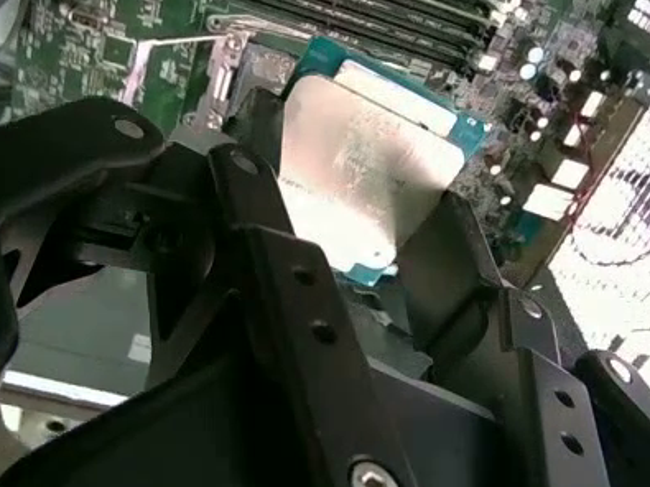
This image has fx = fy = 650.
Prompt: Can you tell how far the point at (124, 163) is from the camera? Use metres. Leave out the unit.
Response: 0.097

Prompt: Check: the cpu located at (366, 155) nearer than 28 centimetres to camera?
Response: Yep

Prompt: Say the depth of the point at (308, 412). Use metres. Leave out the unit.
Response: 0.067

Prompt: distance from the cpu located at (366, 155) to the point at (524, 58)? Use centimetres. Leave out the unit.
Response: 22.6

